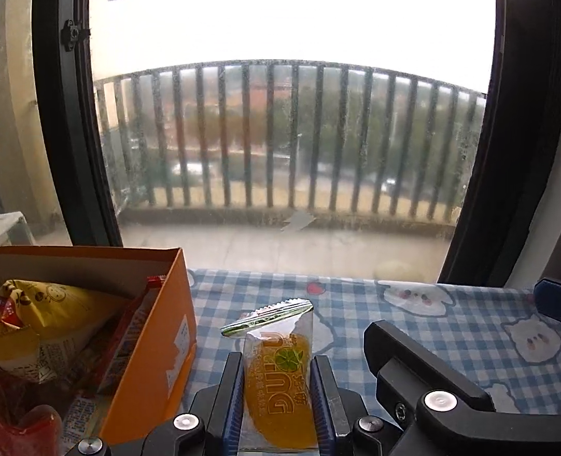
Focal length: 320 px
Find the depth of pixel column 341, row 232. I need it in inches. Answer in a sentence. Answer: From the lens, pixel column 341, row 232 is about 24.9 in away.
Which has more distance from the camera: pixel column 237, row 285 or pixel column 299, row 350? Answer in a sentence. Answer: Between pixel column 299, row 350 and pixel column 237, row 285, the one lying at greater depth is pixel column 237, row 285.
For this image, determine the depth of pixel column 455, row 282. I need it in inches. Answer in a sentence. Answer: Along the camera's viewing axis, pixel column 455, row 282 is 23.7 in out.
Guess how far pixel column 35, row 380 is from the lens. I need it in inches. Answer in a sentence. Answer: The distance between the lens and pixel column 35, row 380 is 6.9 in.
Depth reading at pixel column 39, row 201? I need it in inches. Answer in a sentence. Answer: The z-distance from the camera to pixel column 39, row 201 is 75.2 in.
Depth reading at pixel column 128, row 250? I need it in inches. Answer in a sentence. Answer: The camera sees pixel column 128, row 250 at a depth of 9.9 in.
